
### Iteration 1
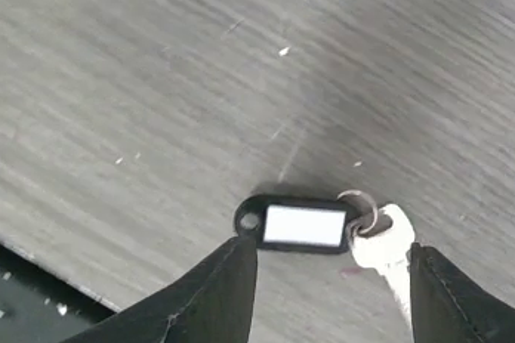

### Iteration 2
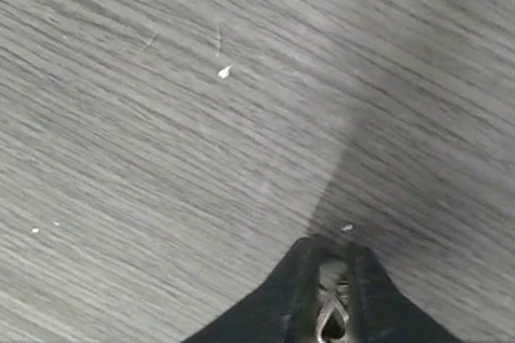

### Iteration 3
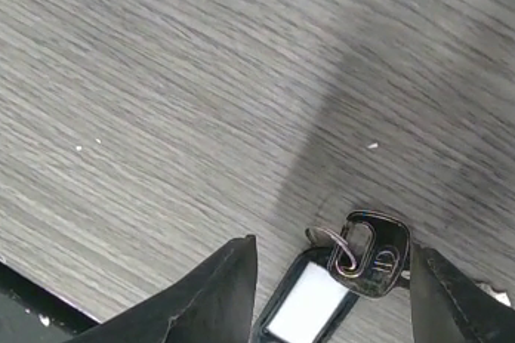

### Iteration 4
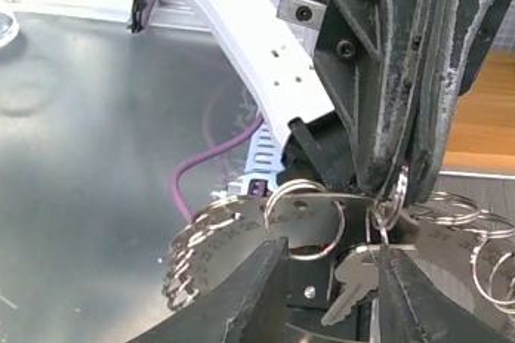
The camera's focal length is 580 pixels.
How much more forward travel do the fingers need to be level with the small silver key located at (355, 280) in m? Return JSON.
{"answer_m": 0.009}
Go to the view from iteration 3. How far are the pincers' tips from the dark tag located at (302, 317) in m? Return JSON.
{"answer_m": 0.036}
